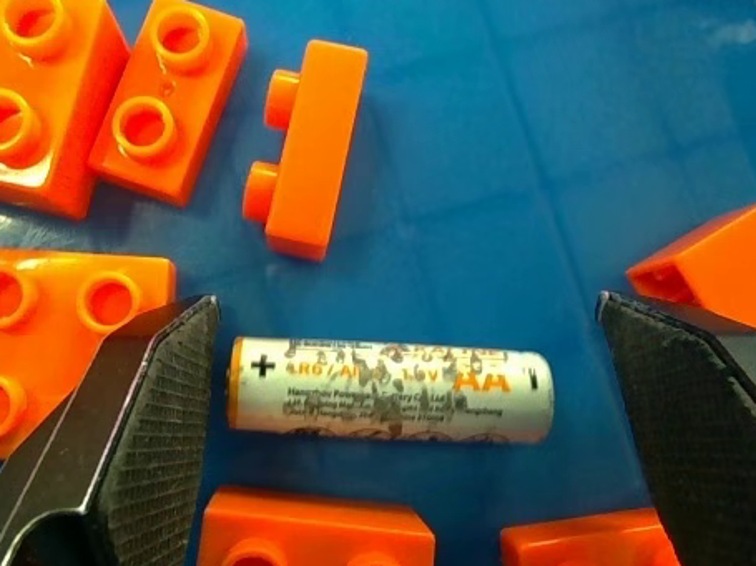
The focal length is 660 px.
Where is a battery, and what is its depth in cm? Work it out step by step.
Location: (389, 390)
Edges: (227, 383), (554, 398)
Span in the image = √((554 − 227)² + (398 − 383)²) = 327 px
Actual span ≈ 4.9 cm
Depth = focal length × actual span / span in the image = 660 × 4.9 / 327 = 9.9 cm
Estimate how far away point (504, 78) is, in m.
0.121
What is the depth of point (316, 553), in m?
0.088
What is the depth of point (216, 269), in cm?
11.1
